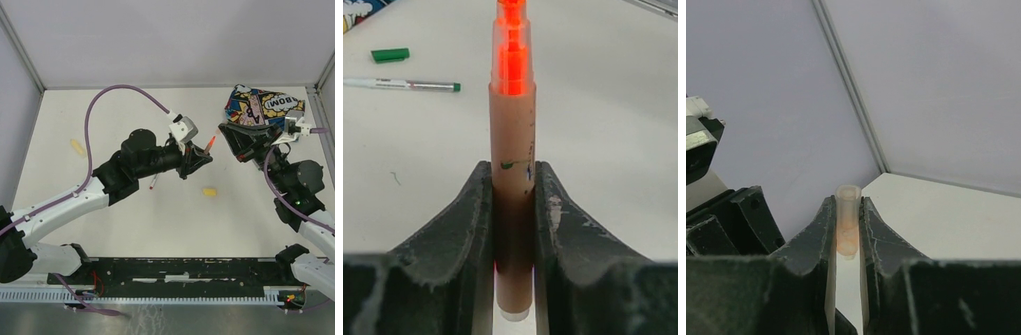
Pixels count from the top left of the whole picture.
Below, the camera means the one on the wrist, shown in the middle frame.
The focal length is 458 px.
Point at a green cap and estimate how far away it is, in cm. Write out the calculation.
Pixel: (390, 54)
Opposite edges: (372, 57), (410, 54)
Apparent size = √((410 − 372)² + (57 − 54)²) = 38 px
True size ≈ 4.2 cm
Distance from the camera = focal length × true size / apparent size = 458 × 4.2 / 38 = 50.6 cm
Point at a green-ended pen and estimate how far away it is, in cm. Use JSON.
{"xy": [399, 84], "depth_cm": 49.5}
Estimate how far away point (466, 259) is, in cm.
7.3
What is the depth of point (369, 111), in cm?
47.8
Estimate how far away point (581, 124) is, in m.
0.507
